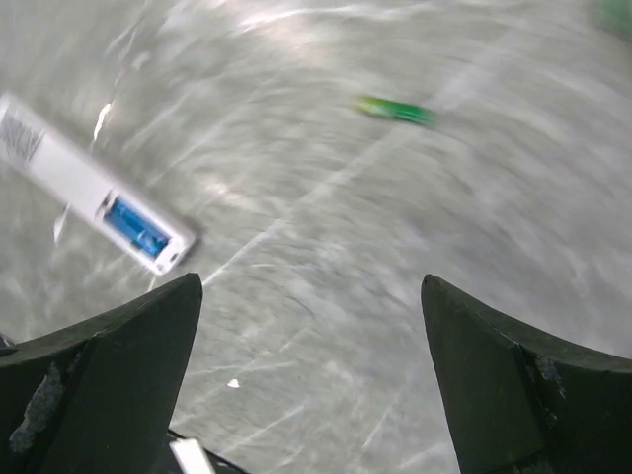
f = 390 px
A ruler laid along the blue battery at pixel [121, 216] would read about 1.8 inches.
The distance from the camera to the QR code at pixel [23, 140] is 10.0 inches.
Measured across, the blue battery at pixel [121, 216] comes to 0.7 inches.
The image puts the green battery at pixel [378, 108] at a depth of 9.4 inches.
